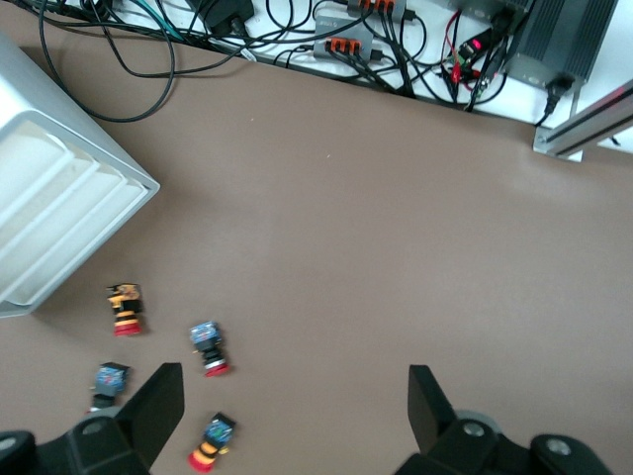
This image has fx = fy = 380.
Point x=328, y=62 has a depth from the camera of 25.4 inches.
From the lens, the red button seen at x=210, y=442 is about 21.7 inches away.
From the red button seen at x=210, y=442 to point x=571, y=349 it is 22.4 inches.
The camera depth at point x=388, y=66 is 25.2 inches.
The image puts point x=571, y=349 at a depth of 23.6 inches.
